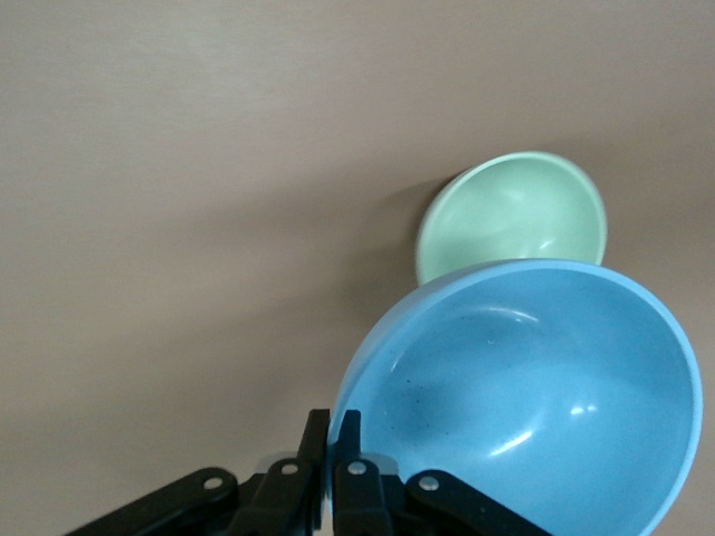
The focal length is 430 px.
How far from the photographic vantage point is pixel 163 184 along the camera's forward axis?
0.957ft

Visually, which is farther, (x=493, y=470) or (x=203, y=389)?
(x=203, y=389)

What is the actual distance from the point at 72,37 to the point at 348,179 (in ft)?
0.613

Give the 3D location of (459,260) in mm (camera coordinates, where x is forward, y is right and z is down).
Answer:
(337, 77, -9)

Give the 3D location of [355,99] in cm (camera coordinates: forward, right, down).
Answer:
(29.6, -0.4, -11.8)

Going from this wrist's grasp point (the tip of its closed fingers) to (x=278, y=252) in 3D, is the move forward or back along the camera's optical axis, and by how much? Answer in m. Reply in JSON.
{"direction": "forward", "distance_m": 0.158}

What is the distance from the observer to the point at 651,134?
0.343 m

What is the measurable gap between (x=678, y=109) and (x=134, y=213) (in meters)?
0.419

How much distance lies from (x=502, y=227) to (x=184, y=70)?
0.250 meters

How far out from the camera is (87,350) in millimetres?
321

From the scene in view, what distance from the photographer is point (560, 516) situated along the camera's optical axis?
172mm

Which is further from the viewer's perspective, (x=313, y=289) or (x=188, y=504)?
(x=313, y=289)

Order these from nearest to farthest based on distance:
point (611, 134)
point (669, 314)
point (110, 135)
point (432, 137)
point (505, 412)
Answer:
1. point (669, 314)
2. point (505, 412)
3. point (110, 135)
4. point (432, 137)
5. point (611, 134)

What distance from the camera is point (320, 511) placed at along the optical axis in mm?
131

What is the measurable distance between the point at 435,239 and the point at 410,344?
164 mm

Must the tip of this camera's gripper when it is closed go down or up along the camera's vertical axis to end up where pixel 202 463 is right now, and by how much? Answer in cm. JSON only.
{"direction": "down", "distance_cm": 10.3}

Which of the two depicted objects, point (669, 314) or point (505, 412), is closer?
point (669, 314)

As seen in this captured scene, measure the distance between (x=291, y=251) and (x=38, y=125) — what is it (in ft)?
0.578

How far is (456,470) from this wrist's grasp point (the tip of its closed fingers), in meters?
0.061

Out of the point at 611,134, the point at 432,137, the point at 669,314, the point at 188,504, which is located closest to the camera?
the point at 188,504

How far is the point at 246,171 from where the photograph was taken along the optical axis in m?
0.298

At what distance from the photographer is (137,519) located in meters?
0.095

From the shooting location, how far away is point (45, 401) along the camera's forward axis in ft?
1.077

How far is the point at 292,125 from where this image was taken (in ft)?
0.964

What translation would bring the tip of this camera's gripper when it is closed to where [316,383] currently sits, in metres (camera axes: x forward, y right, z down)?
(0.201, -0.027, 0.031)

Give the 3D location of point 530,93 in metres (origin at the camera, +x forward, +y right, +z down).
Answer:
(0.316, 0.124, -0.132)

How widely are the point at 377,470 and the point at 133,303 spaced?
263 millimetres
